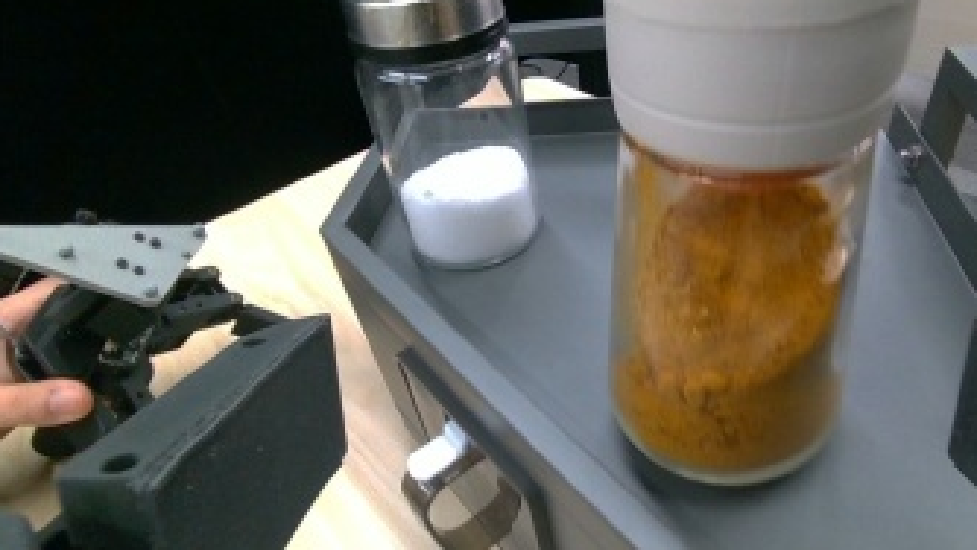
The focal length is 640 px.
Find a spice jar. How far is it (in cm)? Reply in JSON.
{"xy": [422, 7], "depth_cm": 20.2}
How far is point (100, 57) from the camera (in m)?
0.745
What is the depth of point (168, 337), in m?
0.356
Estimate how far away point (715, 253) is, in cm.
13.3
